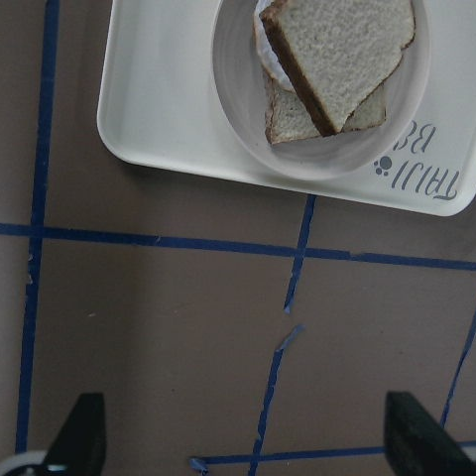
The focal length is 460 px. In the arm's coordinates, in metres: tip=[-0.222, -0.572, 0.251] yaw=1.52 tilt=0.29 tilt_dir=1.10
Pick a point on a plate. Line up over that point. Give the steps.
Plate: pixel (324, 158)
Going straight down, the gripper lands at: (142, 242)
Offset right in the picture ≈ 0.167 m
Offset up in the picture ≈ 0.068 m
Picture right, in the arm's axes = (cos(yaw), sin(yaw)) = (cos(1.52), sin(1.52)) = (0.051, 0.999)
Picture up, in the arm's axes = (-sin(yaw), cos(yaw)) = (-0.999, 0.051)
Move = offset right × picture right + offset up × picture up = 0.167 × (0.051, 0.999) + 0.068 × (-0.999, 0.051) = (-0.059, 0.170) m
New position = tip + move = (-0.222, -0.572) + (-0.059, 0.170) = (-0.281, -0.402) m
Length of the move = √((-0.059)² + 0.170²) = 0.180 m
Lined up to begin with (within 0.02 m)? 0.180 ≥ 0.02, so no
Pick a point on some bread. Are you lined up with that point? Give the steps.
Bread: pixel (337, 49)
Going straight down, the gripper lands at: (142, 242)
Offset right in the picture ≈ 0.151 m
Offset up in the picture ≈ 0.153 m
Picture right, in the arm's axes = (cos(yaw), sin(yaw)) = (cos(1.52), sin(1.52)) = (0.051, 0.999)
Picture up, in the arm's axes = (-sin(yaw), cos(yaw)) = (-0.999, 0.051)
Move = offset right × picture right + offset up × picture up = 0.151 × (0.051, 0.999) + 0.153 × (-0.999, 0.051) = (-0.145, 0.159) m
New position = tip + move = (-0.222, -0.572) + (-0.145, 0.159) = (-0.367, -0.413) m
Length of the move = √((-0.145)² + 0.159²) = 0.215 m
Lined up (within 0.02 m)? 0.215 ≥ 0.02, so no
